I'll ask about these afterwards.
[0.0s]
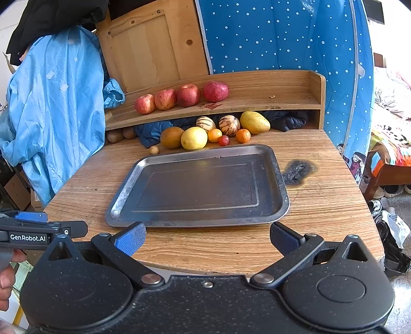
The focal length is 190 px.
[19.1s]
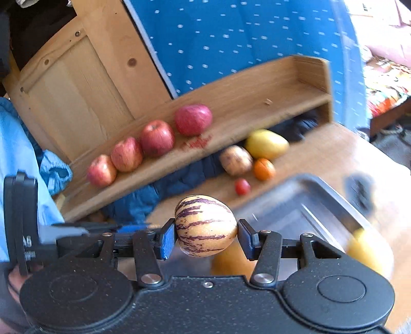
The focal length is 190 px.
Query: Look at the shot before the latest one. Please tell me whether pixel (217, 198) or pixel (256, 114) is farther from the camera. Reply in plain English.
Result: That would be pixel (256, 114).
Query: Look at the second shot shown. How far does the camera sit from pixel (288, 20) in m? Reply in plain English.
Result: Looks like 0.286 m.
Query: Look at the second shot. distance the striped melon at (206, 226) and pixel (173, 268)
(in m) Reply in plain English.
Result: Estimated: 0.166 m.
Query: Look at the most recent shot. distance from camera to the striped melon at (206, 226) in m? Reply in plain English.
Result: About 0.123 m.
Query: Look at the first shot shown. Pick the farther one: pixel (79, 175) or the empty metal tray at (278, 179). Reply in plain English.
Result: Pixel (79, 175) lies farther out.
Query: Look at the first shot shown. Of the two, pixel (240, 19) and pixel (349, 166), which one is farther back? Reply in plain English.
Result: pixel (349, 166)
